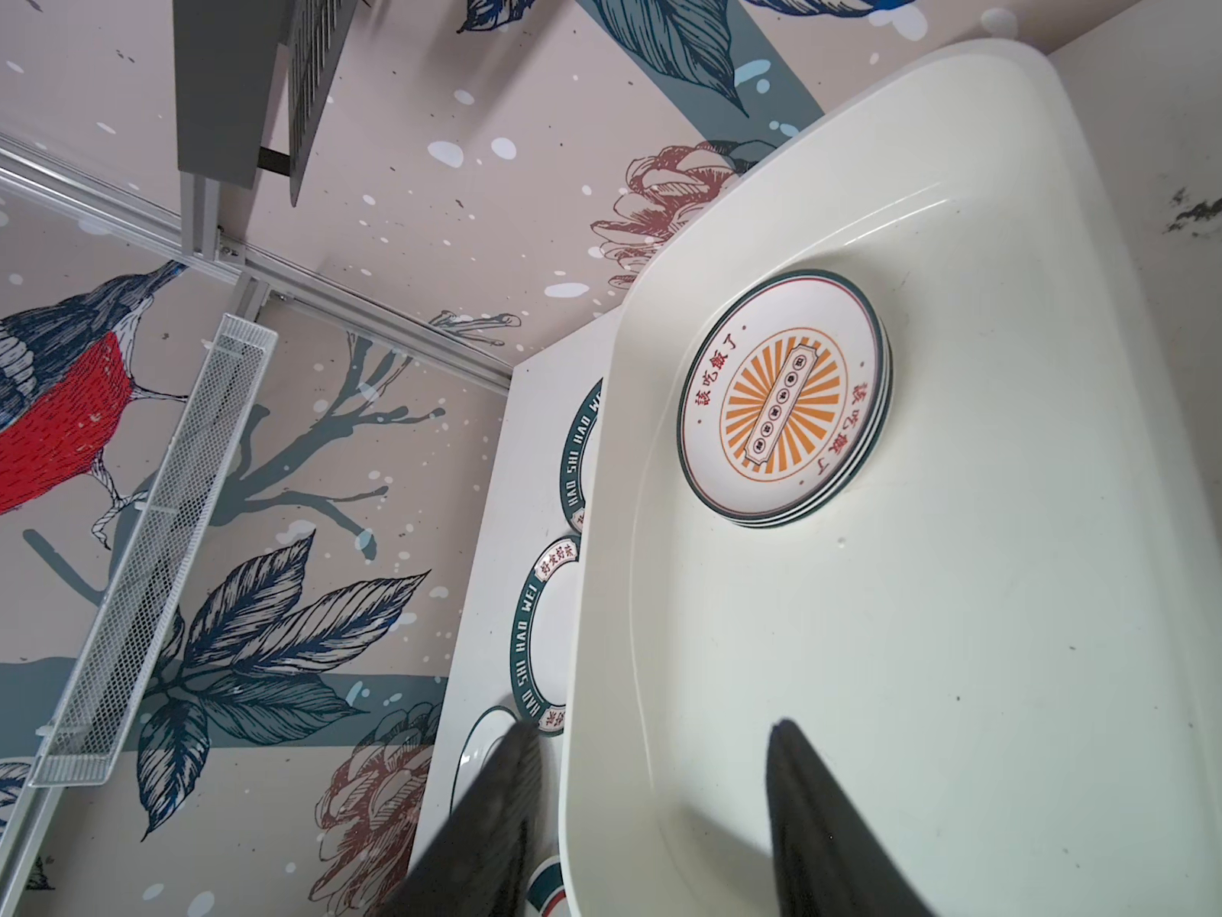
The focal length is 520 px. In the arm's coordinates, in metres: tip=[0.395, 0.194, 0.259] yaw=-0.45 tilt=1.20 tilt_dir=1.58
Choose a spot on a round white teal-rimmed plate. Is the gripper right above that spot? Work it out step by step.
Round white teal-rimmed plate: at (789, 374)
Where the gripper would land: (1039, 753)
Offset right in the picture ≈ -0.077 m
Offset up in the picture ≈ 0.234 m
Picture right, in the arm's axes = (cos(yaw), sin(yaw)) = (cos(-0.45), sin(-0.45)) = (0.900, -0.435)
Picture up, in the arm's axes = (-sin(yaw), cos(yaw)) = (0.435, 0.900)
Move = offset right * picture right + offset up * picture up = -0.077 * (0.900, -0.435) + 0.234 * (0.435, 0.900) = (0.032, 0.244) m
Goal = tip + move = (0.395, 0.194) + (0.032, 0.244) = (0.427, 0.438) m
Distance to move = sqrt(0.032^2 + 0.244^2) = 0.246 m
Lined up (within 0.02 m)? 0.246 >= 0.02, so no
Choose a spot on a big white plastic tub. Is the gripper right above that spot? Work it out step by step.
Big white plastic tub: at (987, 628)
Where the gripper would land: (1039, 753)
Offset right in the picture ≈ -0.005 m
Offset up in the picture ≈ 0.052 m
Picture right, in the arm's axes = (cos(yaw), sin(yaw)) = (cos(-0.45), sin(-0.45)) = (0.900, -0.435)
Picture up, in the arm's axes = (-sin(yaw), cos(yaw)) = (0.435, 0.900)
Move = offset right * picture right + offset up * picture up = -0.005 * (0.900, -0.435) + 0.052 * (0.435, 0.900) = (0.018, 0.049) m
Goal = tip + move = (0.395, 0.194) + (0.018, 0.049) = (0.413, 0.243) m
Distance to move = sqrt(0.018^2 + 0.049^2) = 0.052 m
Lined up (within 0.02 m)? 0.052 >= 0.02, so no
